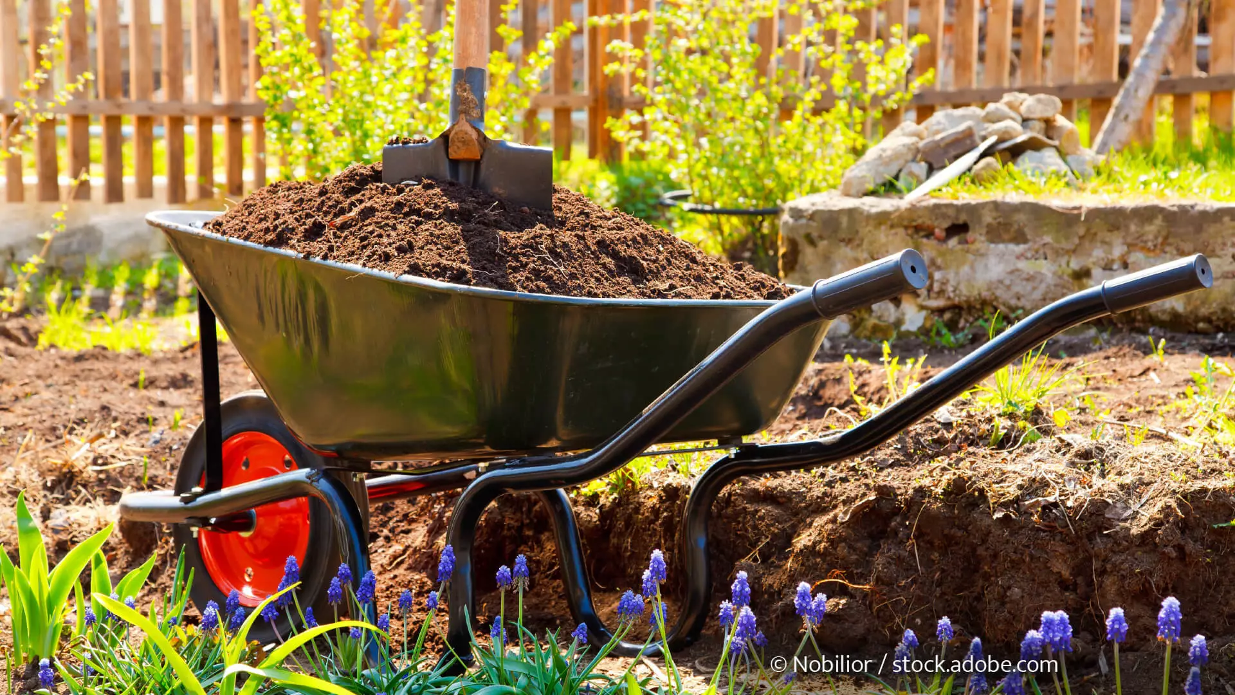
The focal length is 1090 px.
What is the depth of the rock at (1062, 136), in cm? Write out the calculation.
Edge pixels: (1048, 119), (1078, 152)
True size ≈ 18.9 cm
Apparent size = sqrt((1078 - 1048)^2 + (152 - 119)^2) = 45 px
Depth = focal length * true size / apparent size = 1090 * 18.9 / 45 = 457.8 cm
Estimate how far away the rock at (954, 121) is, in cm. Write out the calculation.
Edge pixels: (922, 127), (983, 110)
True size ≈ 27.3 cm
Apparent size = sqrt((983 - 922)^2 + (127 - 110)^2) = 63 px
Depth = focal length * true size / apparent size = 1090 * 27.3 / 63 = 472.3 cm
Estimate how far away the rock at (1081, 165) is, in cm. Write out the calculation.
Edge pixels: (1065, 156), (1094, 173)
True size ≈ 13.8 cm
Apparent size = sqrt((1094 - 1065)^2 + (173 - 156)^2) = 34 px
Depth = focal length * true size / apparent size = 1090 * 13.8 / 34 = 442.4 cm
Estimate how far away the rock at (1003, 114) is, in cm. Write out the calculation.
Edge pixels: (981, 116), (1022, 117)
True size ≈ 17.2 cm
Apparent size = sqrt((1022 - 981)^2 + (117 - 116)^2) = 41 px
Depth = focal length * true size / apparent size = 1090 * 17.2 / 41 = 457.3 cm
